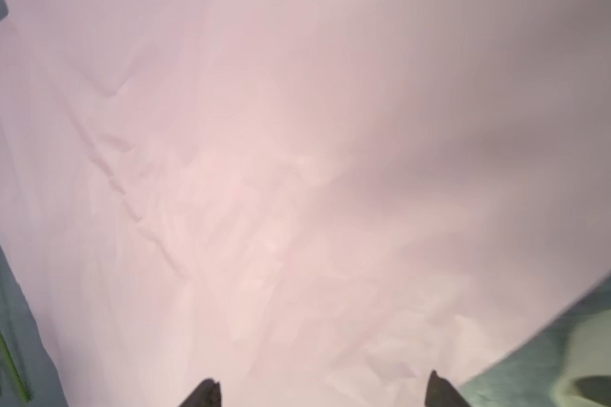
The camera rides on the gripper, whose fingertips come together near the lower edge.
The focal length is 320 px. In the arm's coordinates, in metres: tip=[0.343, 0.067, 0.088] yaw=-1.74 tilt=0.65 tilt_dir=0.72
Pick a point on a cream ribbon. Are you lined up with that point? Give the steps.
Cream ribbon: pixel (607, 357)
Going straight down, the gripper lands at: (393, 315)
Offset right in the picture ≈ 0.080 m
Offset up in the picture ≈ 0.000 m
Picture right, in the arm's axes = (cos(yaw), sin(yaw)) = (cos(-1.74), sin(-1.74)) = (-0.168, -0.986)
Picture up, in the arm's axes = (-sin(yaw), cos(yaw)) = (0.986, -0.168)
Move = offset right × picture right + offset up × picture up = 0.080 × (-0.168, -0.986) + 0.000 × (0.986, -0.168) = (-0.013, -0.079) m
New position = tip + move = (0.343, 0.067) + (-0.013, -0.079) = (0.330, -0.012) m
Distance to move = √((-0.013)² + (-0.079)²) = 0.080 m
Lined up (within 0.02 m)? 0.080 ≥ 0.02, so no
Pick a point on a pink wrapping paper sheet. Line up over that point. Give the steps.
Pink wrapping paper sheet: pixel (325, 159)
Going straight down, the gripper lands at: (393, 315)
Offset right in the picture ≈ -0.038 m
Offset up in the picture ≈ 0.074 m
Picture right, in the arm's axes = (cos(yaw), sin(yaw)) = (cos(-1.74), sin(-1.74)) = (-0.168, -0.986)
Picture up, in the arm's axes = (-sin(yaw), cos(yaw)) = (0.986, -0.168)
Move = offset right × picture right + offset up × picture up = -0.038 × (-0.168, -0.986) + 0.074 × (0.986, -0.168) = (0.079, 0.025) m
New position = tip + move = (0.343, 0.067) + (0.079, 0.025) = (0.422, 0.092) m
Distance to move = √(0.079² + 0.025²) = 0.083 m
Lined up before the move (within 0.02 m)? 0.083 ≥ 0.02, so no
